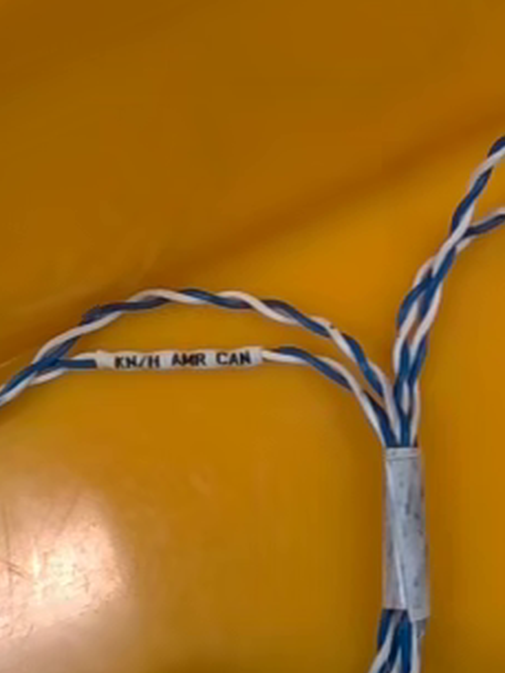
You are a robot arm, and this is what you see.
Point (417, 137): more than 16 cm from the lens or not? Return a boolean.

False

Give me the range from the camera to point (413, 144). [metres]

Approximately 0.112 m.

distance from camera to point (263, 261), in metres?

Approximately 0.121 m.

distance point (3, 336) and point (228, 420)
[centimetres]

Approximately 3.2 cm.

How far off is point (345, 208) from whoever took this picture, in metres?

Approximately 0.119 m.

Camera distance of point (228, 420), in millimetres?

Approximately 120 mm.

